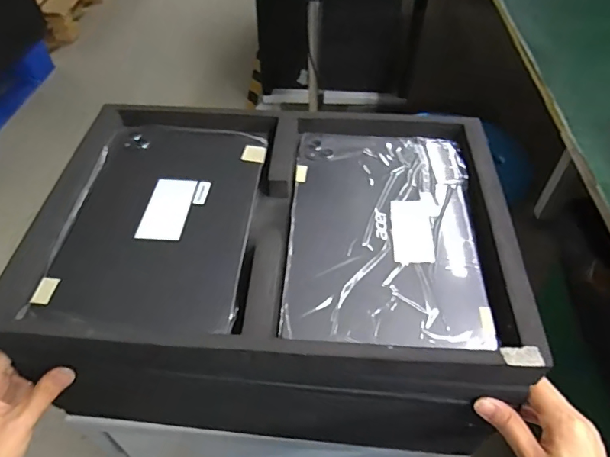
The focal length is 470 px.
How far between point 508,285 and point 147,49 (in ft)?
7.11

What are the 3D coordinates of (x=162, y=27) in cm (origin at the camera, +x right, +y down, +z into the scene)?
(-66.5, -94.4, 220.3)

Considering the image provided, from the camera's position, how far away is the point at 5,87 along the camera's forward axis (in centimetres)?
172.3

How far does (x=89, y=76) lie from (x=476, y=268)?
2.06 meters

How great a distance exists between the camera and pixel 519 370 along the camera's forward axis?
13.55 inches

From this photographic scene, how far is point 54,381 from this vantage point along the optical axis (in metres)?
0.40

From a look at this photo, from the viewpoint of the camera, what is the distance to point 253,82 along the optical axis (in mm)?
1793

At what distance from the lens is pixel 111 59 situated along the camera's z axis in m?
2.11

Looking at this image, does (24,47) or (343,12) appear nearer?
(343,12)

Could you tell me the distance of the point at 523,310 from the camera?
364 mm

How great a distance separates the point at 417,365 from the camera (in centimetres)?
34.8

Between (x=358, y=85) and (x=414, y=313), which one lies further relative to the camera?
(x=358, y=85)

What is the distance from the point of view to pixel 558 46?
0.70m

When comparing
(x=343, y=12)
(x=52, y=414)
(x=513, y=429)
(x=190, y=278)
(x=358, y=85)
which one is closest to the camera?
(x=513, y=429)

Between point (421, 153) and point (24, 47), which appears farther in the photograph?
point (24, 47)

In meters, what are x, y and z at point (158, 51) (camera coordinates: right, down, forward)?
(-0.675, -0.815, 2.165)

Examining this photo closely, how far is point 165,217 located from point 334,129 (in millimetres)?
210

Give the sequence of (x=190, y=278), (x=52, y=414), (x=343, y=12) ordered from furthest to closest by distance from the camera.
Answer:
(x=343, y=12) → (x=52, y=414) → (x=190, y=278)

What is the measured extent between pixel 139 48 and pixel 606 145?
6.801ft

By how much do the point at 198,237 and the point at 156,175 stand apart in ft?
0.31

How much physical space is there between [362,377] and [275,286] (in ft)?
0.33

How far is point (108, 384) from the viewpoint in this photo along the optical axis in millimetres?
426

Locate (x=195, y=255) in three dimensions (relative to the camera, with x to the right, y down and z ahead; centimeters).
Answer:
(-9.8, 2.5, 42.4)
